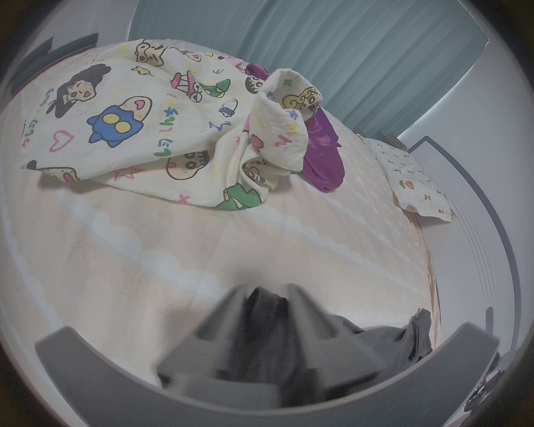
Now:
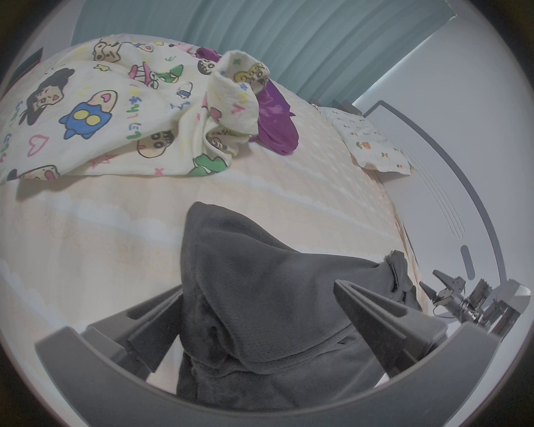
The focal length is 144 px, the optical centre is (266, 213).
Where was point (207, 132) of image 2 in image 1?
[244, 162]
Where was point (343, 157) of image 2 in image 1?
[385, 196]
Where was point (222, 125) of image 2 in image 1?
[263, 156]
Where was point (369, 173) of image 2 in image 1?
[409, 215]
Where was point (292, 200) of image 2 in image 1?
[327, 249]
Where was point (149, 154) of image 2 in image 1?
[178, 175]
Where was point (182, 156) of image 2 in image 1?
[212, 185]
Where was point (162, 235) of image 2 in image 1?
[173, 274]
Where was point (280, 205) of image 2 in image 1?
[313, 254]
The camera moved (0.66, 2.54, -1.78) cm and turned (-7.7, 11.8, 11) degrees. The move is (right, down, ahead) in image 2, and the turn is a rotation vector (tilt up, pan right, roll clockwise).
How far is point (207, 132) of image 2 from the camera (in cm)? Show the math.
Match in image 1: (244, 162)
Lens distortion: too large to triangulate
Depth by eye ≈ 11.5 cm
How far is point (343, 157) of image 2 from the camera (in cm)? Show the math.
Match in image 1: (385, 196)
Lens distortion: too large to triangulate
Depth by eye ≈ 49.4 cm
